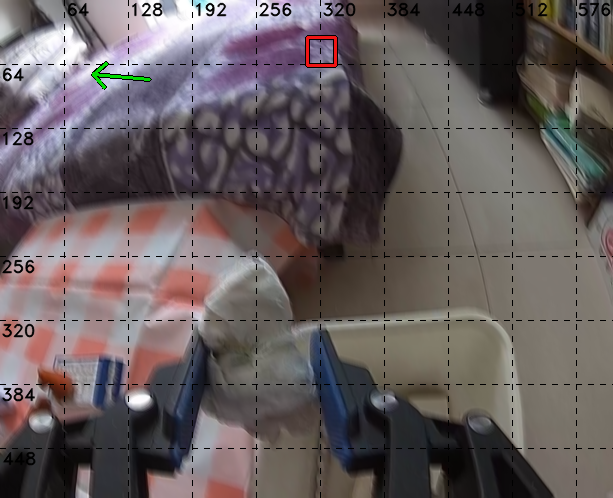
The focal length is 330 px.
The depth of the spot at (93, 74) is 1066 mm.
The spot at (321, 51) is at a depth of 497 mm.
